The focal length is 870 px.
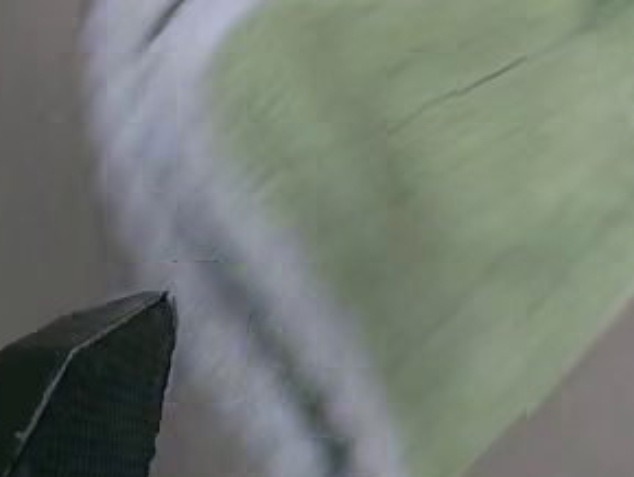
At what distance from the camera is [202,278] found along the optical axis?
144mm

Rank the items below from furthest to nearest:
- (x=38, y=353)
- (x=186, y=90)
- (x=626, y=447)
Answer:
(x=626, y=447)
(x=186, y=90)
(x=38, y=353)

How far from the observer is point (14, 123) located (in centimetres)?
13.4

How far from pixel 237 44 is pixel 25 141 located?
0.139ft

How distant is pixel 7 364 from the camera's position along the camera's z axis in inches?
2.93

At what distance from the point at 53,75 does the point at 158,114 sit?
0.69 inches

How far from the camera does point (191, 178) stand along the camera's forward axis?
14.7cm

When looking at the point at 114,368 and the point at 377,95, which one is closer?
the point at 114,368

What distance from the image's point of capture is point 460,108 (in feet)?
0.643

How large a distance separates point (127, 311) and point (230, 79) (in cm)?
7.3

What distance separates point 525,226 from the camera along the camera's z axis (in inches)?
8.02

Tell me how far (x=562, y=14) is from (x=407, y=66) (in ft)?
0.208

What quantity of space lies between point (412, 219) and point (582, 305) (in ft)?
0.208

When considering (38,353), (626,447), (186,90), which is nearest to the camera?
(38,353)

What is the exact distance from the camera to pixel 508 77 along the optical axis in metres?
0.211

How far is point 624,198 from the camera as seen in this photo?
236mm

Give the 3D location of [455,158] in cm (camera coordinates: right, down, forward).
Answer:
(3.1, -1.8, 19.1)

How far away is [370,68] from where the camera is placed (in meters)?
0.178

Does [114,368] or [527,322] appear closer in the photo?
[114,368]

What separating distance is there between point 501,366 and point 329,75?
0.242 feet

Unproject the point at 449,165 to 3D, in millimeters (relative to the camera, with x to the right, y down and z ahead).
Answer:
(29, -16, 189)

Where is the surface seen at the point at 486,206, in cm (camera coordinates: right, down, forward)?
(3.9, -0.7, 19.5)

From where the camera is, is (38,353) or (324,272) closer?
(38,353)
